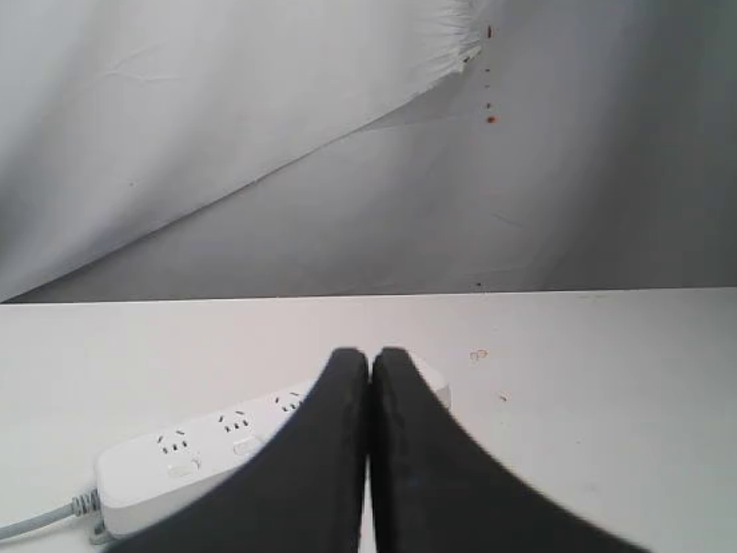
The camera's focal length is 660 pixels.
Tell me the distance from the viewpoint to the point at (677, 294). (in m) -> 0.686 m
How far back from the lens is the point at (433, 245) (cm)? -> 98.1 cm
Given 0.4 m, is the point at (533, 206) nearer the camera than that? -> No
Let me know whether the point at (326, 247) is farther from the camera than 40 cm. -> Yes
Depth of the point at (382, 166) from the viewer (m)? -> 0.929 m
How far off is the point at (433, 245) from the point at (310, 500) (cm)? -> 92.1 cm
